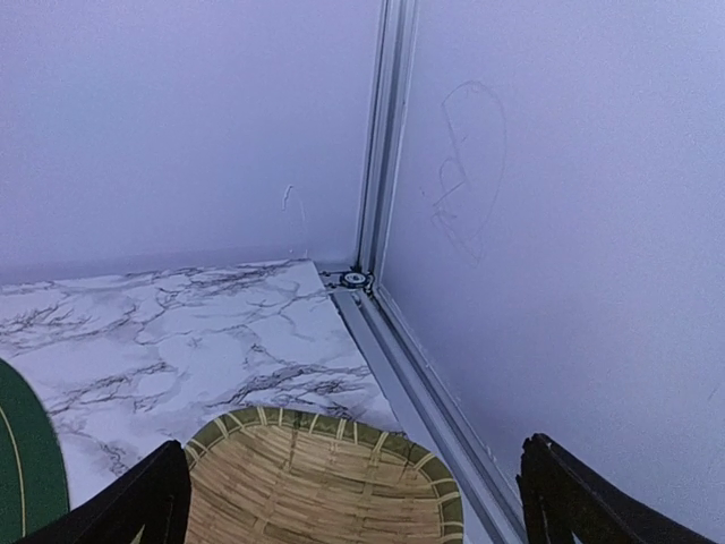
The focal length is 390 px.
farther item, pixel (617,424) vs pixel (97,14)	Pixel (97,14).
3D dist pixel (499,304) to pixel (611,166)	14.6 cm.
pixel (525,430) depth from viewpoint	26.5 cm.
